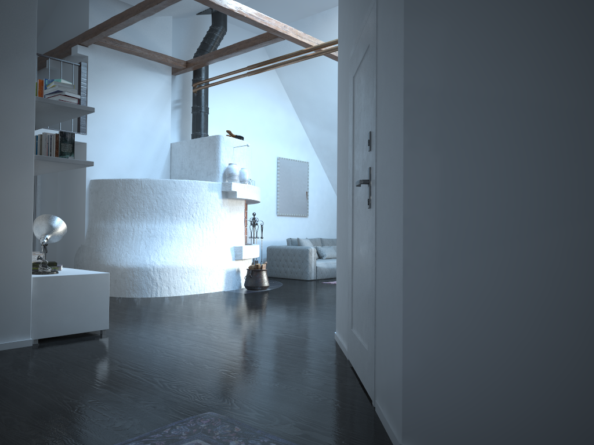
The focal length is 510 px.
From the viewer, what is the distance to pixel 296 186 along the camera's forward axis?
10.9m

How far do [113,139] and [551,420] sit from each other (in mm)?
7209

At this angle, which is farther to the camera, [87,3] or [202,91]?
[202,91]

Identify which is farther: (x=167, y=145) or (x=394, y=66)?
(x=167, y=145)

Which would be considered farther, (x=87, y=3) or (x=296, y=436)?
(x=87, y=3)

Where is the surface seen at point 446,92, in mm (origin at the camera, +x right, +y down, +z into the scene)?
(546, -476, 1881)

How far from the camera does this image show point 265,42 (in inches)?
280

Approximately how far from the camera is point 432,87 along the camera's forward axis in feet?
6.30

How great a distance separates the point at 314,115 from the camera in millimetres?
10739

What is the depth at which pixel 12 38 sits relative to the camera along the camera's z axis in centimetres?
373

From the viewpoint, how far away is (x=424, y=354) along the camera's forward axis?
6.29 feet

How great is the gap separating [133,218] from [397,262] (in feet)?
18.7

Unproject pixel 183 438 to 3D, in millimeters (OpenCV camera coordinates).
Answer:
(-463, 885, 2101)

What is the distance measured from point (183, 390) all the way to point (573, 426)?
1894 mm

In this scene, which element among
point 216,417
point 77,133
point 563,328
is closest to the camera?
point 563,328

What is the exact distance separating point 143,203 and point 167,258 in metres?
0.88

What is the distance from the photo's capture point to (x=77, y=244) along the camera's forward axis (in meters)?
7.44

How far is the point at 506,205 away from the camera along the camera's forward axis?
1.73 m

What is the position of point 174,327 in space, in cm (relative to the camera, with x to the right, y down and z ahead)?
(-110, 94, 461)

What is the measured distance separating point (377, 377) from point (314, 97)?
8.61 metres

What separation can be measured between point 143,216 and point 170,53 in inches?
117

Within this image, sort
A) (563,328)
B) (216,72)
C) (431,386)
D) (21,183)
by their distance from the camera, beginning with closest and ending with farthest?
(563,328)
(431,386)
(21,183)
(216,72)

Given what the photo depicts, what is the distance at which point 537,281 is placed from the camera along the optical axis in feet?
5.45
